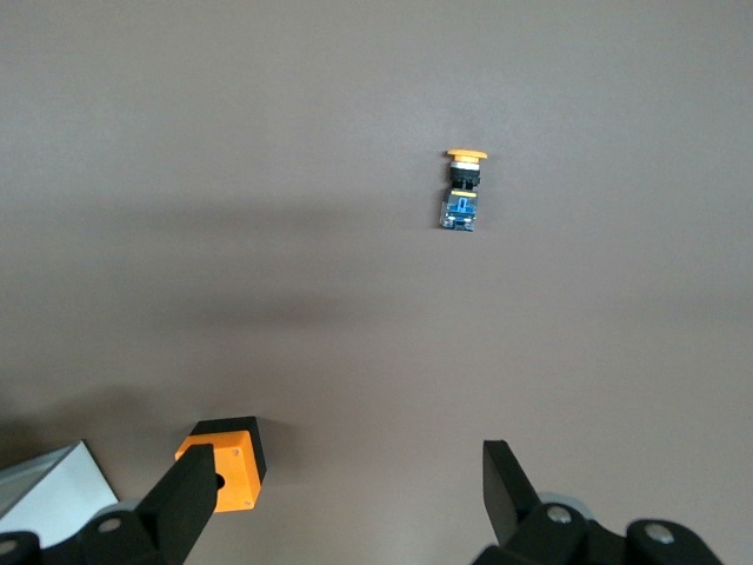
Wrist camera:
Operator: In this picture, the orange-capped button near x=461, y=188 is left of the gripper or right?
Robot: right
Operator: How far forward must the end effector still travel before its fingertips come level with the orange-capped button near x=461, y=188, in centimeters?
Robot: about 29.1 centimeters
